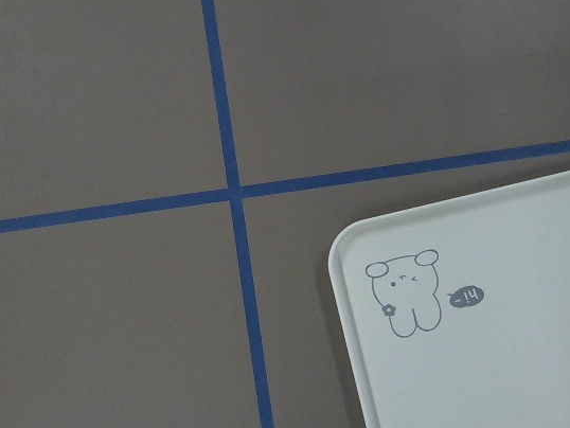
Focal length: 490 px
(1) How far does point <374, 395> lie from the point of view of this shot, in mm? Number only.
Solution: 378
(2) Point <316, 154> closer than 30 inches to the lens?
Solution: yes
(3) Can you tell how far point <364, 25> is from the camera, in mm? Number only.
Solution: 403
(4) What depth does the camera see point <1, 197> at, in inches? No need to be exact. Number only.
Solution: 15
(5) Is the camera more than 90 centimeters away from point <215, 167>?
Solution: no
